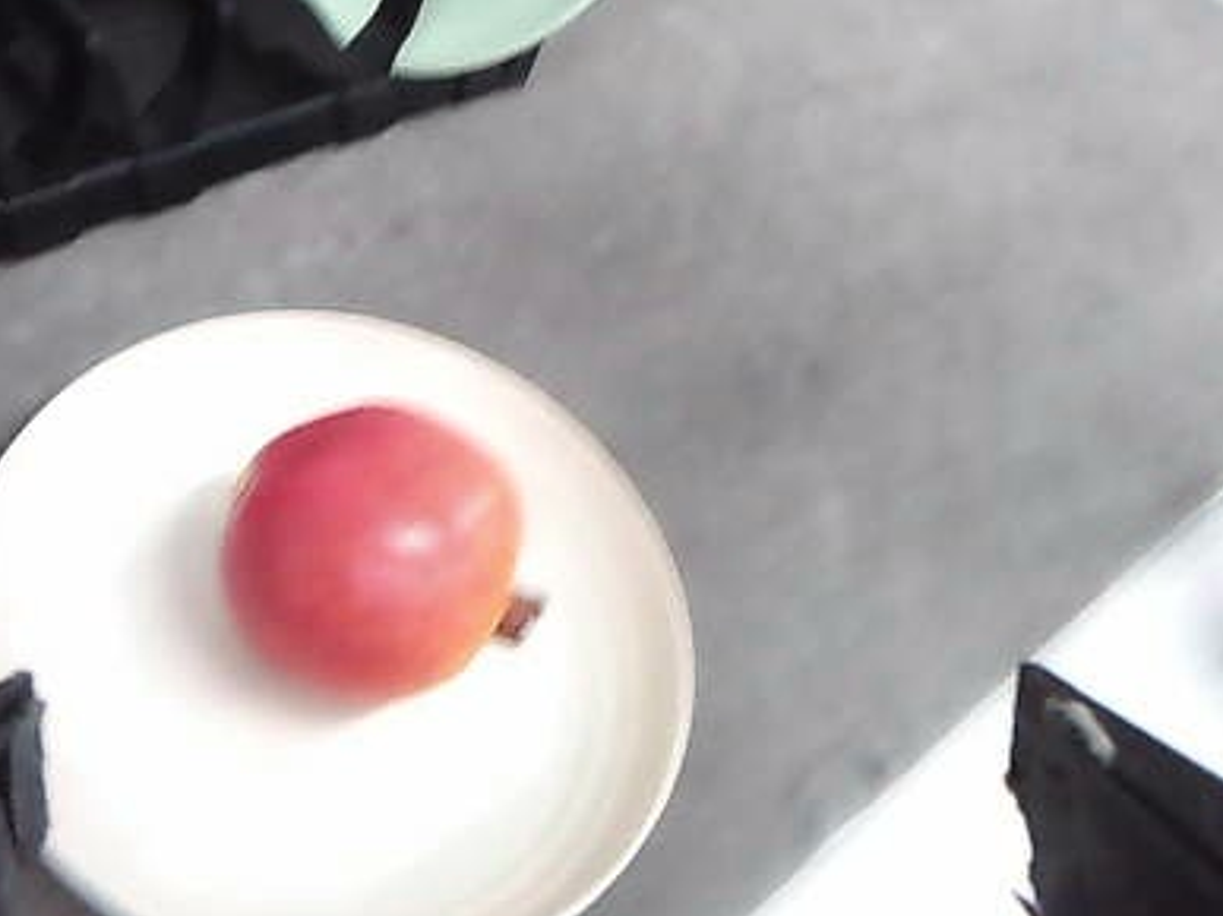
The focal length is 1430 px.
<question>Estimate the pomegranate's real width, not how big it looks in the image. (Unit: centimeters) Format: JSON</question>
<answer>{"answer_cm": 8.3}</answer>
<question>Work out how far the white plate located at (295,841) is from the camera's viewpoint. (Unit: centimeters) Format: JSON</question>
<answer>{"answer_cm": 37.4}</answer>
